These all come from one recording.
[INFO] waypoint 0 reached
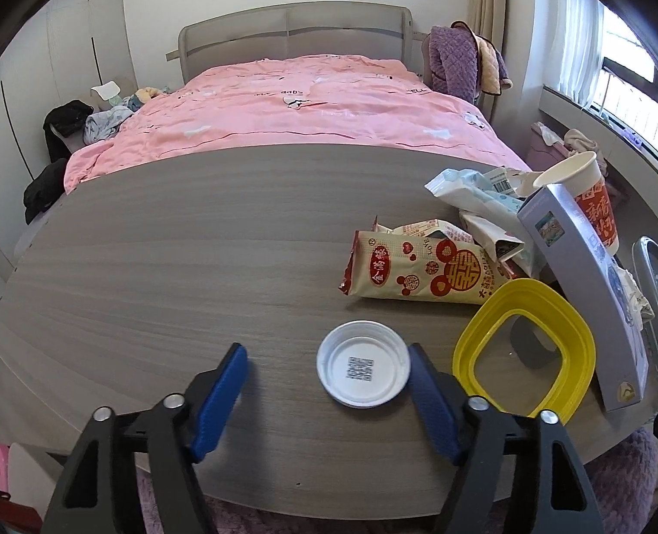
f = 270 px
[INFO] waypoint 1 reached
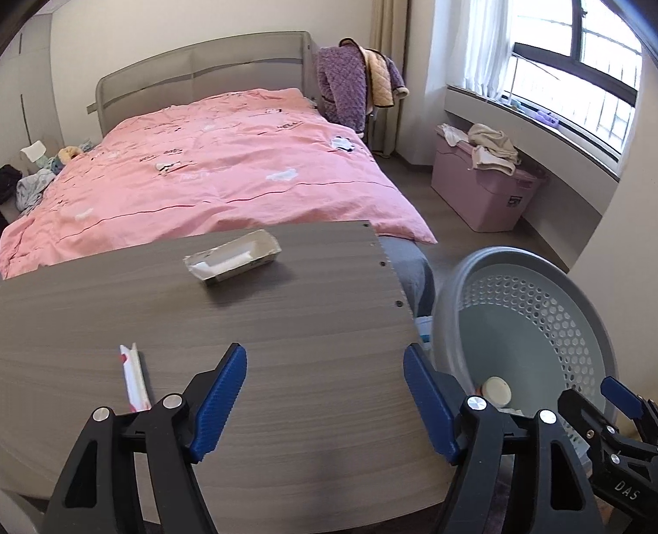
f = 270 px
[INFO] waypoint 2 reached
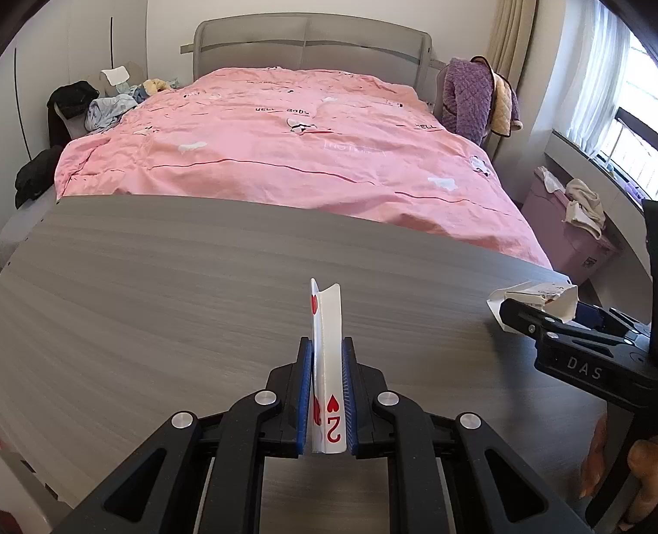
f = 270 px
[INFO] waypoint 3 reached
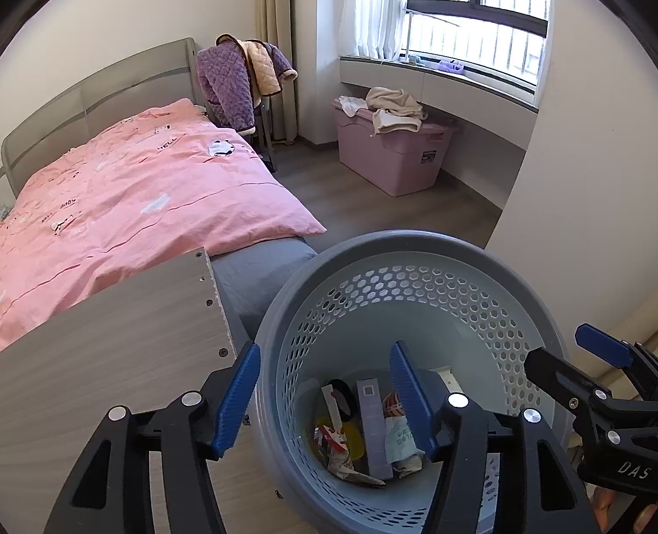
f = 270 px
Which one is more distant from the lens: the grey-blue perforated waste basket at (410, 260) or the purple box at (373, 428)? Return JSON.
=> {"value": "purple box"}
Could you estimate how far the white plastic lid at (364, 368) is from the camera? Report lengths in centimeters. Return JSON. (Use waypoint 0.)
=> {"value_cm": 11.4}
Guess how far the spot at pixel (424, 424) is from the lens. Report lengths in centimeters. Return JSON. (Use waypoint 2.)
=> {"value_cm": 6.3}
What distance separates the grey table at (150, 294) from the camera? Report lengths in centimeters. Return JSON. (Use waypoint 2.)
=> {"value_cm": 17.0}
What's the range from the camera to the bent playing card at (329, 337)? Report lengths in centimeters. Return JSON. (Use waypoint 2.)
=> {"value_cm": 11.6}
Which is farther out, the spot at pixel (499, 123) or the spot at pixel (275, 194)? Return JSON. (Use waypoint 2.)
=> {"value": "spot at pixel (499, 123)"}
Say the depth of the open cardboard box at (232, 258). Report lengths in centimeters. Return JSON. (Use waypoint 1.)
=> {"value_cm": 23.2}
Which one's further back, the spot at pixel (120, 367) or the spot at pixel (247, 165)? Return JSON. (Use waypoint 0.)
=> {"value": "spot at pixel (247, 165)"}
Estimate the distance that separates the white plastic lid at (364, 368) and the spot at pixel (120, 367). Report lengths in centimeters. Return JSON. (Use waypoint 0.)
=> {"value_cm": 13.8}
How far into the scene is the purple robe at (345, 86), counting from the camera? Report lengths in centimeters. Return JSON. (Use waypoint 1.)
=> {"value_cm": 116.0}
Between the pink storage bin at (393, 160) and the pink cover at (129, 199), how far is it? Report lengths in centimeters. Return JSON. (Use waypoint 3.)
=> {"value_cm": 123.0}
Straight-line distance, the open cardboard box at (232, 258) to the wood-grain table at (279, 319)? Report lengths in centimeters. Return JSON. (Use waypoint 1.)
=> {"value_cm": 7.1}
